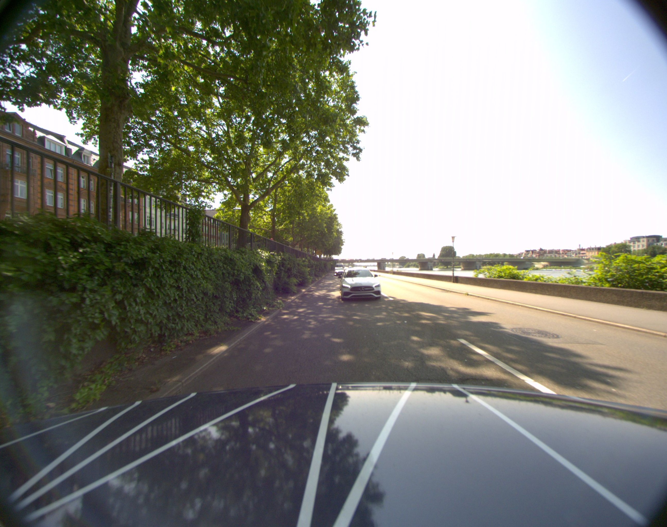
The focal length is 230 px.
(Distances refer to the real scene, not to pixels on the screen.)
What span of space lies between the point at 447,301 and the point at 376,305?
3.70 metres

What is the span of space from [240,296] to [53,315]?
15.3 ft

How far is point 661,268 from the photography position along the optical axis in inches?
319

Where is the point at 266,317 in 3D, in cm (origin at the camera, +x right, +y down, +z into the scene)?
(-214, 161, 735)

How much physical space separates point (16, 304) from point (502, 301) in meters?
13.5

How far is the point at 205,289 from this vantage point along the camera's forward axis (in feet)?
17.7

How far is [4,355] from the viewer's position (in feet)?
7.23

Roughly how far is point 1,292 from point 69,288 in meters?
0.68

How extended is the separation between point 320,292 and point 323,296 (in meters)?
1.74

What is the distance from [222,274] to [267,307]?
9.36ft

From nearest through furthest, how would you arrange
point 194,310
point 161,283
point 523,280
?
1. point 161,283
2. point 194,310
3. point 523,280

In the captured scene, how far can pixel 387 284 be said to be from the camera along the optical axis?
20.3 m

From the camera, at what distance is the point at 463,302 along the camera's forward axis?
10724 mm

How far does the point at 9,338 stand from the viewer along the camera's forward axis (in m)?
2.06

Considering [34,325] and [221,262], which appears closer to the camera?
[34,325]

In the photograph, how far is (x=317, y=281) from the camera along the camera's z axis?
79.7 feet

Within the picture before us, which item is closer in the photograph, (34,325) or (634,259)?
(34,325)

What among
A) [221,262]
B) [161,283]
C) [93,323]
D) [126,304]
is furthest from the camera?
[221,262]

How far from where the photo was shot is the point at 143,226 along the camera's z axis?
4.31 metres

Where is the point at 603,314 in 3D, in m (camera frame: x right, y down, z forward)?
(8.69, 1.55, 7.59)

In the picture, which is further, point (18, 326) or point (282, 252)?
point (282, 252)

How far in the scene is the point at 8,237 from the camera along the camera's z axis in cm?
223

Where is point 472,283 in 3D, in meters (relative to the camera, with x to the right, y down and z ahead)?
(10.11, 1.31, 17.18)
